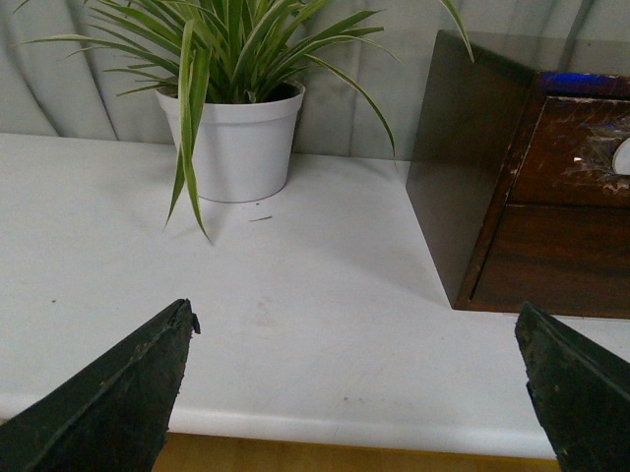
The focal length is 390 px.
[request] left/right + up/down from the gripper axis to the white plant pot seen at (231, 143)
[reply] Left 10.5 centimeters, down 6.1 centimeters
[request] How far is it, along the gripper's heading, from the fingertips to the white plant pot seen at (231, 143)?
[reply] 37.0 centimeters
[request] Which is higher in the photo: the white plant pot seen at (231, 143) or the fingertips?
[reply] The white plant pot seen at (231, 143)
